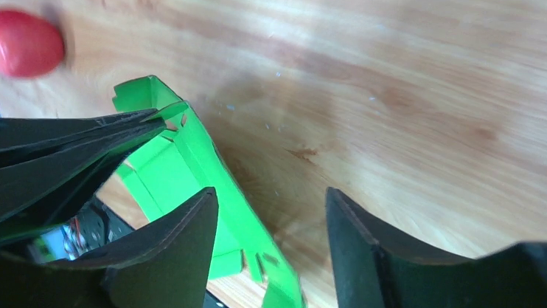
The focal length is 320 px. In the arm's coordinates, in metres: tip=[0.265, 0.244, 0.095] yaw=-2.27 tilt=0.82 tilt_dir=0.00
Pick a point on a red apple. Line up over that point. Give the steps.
Red apple: pixel (21, 42)
Spot straight below the gripper: (334, 153)
Offset right in the picture: about -0.338 m
Offset up in the picture: about 0.086 m
Picture right, in the arm's axes = (cos(yaw), sin(yaw)) = (cos(-2.27), sin(-2.27)) = (-0.644, -0.765)
Picture up, in the arm's axes = (-sin(yaw), cos(yaw)) = (0.765, -0.644)
Move = offset right * picture right + offset up * picture up = -0.338 * (-0.644, -0.765) + 0.086 * (0.765, -0.644) = (0.283, 0.203) m
Goal = tip + move = (0.265, 0.244) + (0.283, 0.203) = (0.548, 0.447) m
Distance to move = sqrt(0.283^2 + 0.203^2) = 0.348 m
Lined up already (within 0.02 m)? 0.348 >= 0.02, so no
